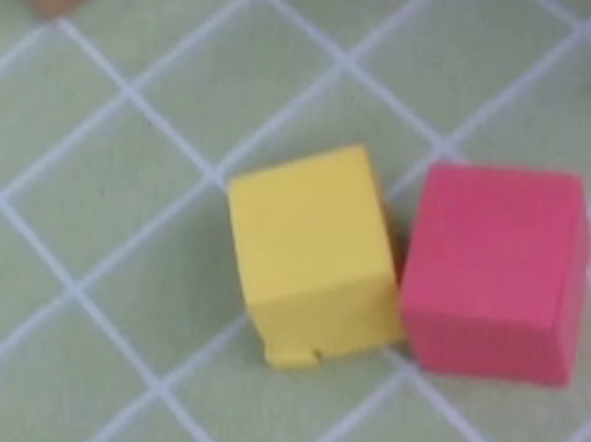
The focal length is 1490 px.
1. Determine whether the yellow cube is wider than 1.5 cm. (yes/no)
Yes.
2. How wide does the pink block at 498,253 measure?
The width across the pink block at 498,253 works out to 4 cm.
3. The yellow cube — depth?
The scene depth at the yellow cube is 34 cm.
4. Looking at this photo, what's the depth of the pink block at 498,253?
The pink block at 498,253 has a depth from the camera of 33 cm.
